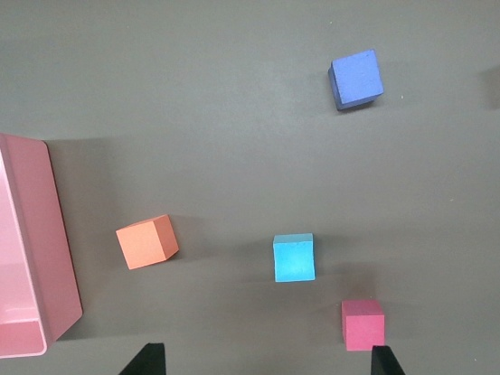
Input: If you cut the photo in half but wanted to keep the pink cube at pixel (363,315), which half would you keep, right or left?
Output: Right
Input: After mirroring the image left-to-right, on which side of the gripper, left or right, would the pink cube at pixel (363,315) sit?
Output: Left
Input: If the photo is rotated 90 degrees clockwise, which ends up farther right: the block at pixel (147,241) or the pink cube at pixel (363,315)?
Output: The block
Input: Would shifting the gripper to the left, as the camera sees it, shrink its sideways misalignment with the block at pixel (147,241)?
Output: Yes
